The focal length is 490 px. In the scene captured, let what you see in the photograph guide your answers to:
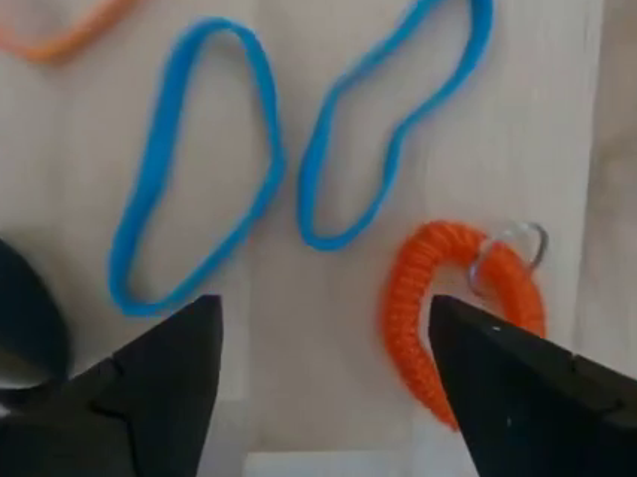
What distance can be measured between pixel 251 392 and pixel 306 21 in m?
0.100

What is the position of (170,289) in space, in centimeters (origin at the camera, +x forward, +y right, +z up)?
(12.7, -3.9, -1.4)

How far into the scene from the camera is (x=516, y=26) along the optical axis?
0.433 feet

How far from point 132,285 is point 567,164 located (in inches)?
4.86

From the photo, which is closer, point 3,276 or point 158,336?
point 158,336

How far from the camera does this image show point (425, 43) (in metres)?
0.129

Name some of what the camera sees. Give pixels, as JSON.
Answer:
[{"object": "key ring", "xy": [410, 276]}]

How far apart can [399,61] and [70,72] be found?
84 millimetres

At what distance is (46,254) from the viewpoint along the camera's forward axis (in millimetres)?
121

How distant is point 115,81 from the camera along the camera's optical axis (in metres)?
0.118

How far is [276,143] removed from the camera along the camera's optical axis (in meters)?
0.125

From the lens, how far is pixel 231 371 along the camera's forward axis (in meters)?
0.132

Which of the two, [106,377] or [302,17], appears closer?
[106,377]

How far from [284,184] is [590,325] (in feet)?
0.322

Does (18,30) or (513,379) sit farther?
(18,30)

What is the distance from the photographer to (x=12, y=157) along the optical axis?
0.117 m

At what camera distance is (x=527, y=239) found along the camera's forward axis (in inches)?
5.50

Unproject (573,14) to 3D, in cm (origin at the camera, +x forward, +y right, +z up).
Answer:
(13.4, 6.8, 6.0)
